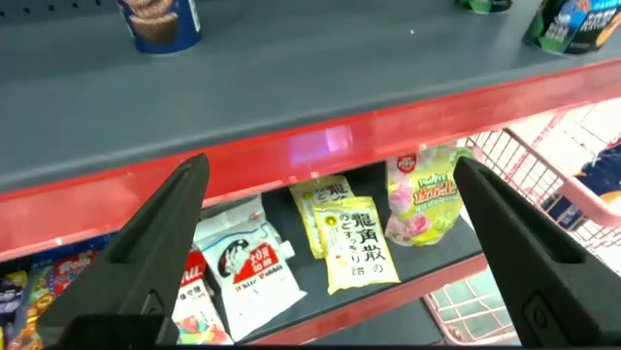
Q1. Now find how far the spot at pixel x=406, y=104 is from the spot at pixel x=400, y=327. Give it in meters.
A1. 0.82

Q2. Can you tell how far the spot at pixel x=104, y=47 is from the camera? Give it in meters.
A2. 0.33

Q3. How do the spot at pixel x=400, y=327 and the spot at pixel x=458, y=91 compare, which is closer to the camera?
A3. spot at pixel x=458, y=91

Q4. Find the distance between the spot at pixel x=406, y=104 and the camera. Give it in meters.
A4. 0.25

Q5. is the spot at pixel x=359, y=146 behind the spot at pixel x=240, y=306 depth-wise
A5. no

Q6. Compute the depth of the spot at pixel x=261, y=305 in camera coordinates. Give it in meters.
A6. 0.53

